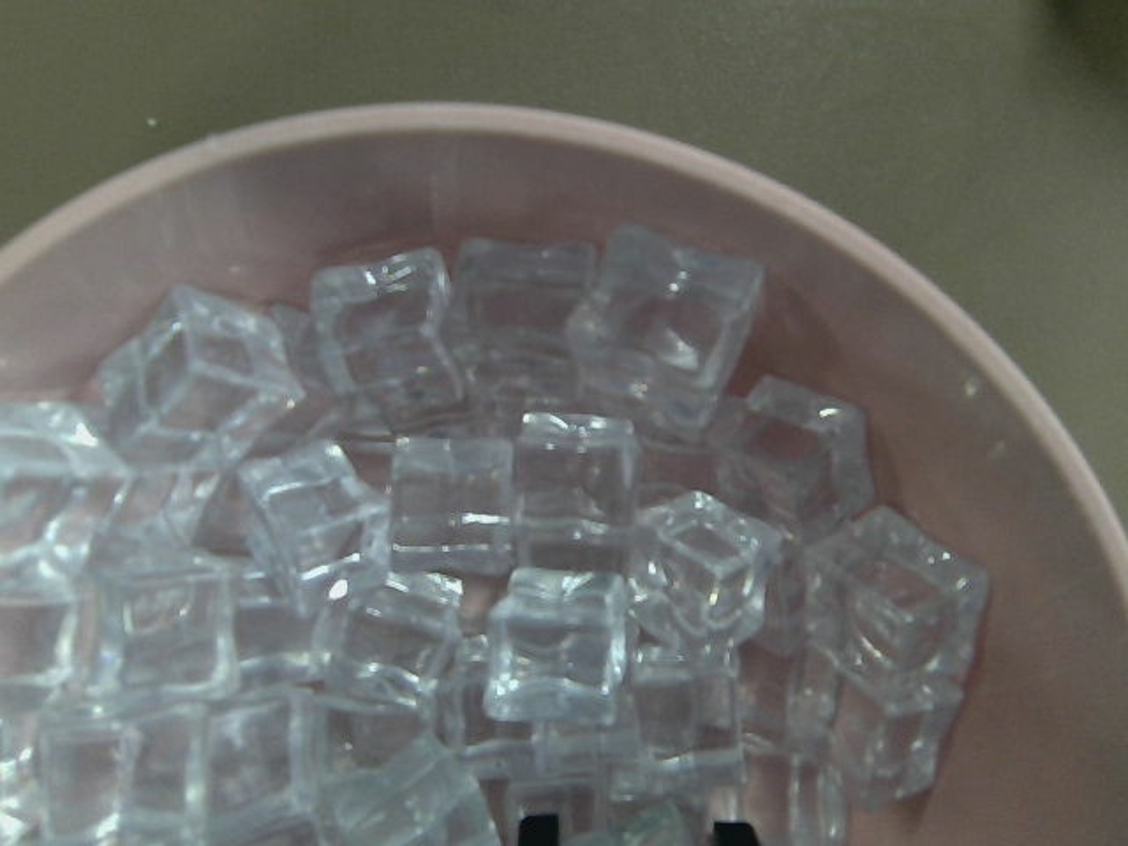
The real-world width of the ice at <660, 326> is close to 2.7 centimeters.
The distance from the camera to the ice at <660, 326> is 12.8 centimeters.
